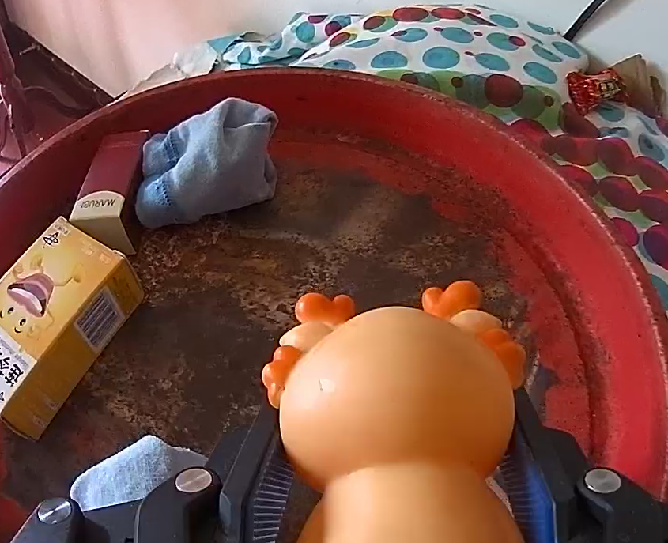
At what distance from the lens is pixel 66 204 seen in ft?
0.790

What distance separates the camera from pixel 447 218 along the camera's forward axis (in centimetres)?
23.8

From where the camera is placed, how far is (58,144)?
0.225m

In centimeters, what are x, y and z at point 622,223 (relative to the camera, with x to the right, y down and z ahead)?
(15.9, -2.7, 23.6)

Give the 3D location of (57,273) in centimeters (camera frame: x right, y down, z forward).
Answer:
(-11.7, 0.1, 18.2)

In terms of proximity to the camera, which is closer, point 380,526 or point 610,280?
point 380,526

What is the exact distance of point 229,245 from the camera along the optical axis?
22.9 centimetres

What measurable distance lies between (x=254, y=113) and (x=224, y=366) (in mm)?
114

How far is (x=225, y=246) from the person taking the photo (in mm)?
229

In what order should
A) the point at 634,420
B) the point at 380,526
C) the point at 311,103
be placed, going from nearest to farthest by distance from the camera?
the point at 380,526 → the point at 634,420 → the point at 311,103

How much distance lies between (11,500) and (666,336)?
0.269 metres

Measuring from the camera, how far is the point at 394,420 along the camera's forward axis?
83 millimetres

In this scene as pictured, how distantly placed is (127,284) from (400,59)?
0.221 metres

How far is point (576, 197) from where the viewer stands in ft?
0.642

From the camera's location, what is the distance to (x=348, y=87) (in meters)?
0.255

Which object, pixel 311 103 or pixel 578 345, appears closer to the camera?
pixel 578 345

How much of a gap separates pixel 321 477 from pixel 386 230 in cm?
16.0

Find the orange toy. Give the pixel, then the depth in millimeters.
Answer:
[399,438], 82 millimeters
